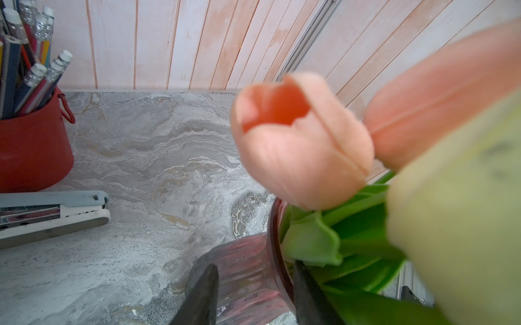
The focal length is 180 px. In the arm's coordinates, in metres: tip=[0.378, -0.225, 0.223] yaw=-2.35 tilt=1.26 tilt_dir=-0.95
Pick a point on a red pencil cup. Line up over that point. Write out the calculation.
Red pencil cup: at (44, 163)
Spot straight below the gripper: (178, 314)
Gap right in the image ≈ -0.194 m
Gap up in the image ≈ 0.116 m
Image right, in the arm's axes = (cos(yaw), sin(yaw)) = (cos(-2.35), sin(-2.35)) = (-0.703, -0.711)
Image up, in the arm's axes = (-sin(yaw), cos(yaw)) = (0.711, -0.703)
Move = gap right × image right + gap up × image up = -0.194 × (-0.703, -0.711) + 0.116 × (0.711, -0.703) = (0.219, 0.056) m
New position = tip + move = (0.378, -0.225) + (0.219, 0.056) = (0.597, -0.169) m
Length of the move = √(0.219² + 0.056²) = 0.226 m
Lined up to begin with (within 0.02 m)? 0.226 ≥ 0.02, so no
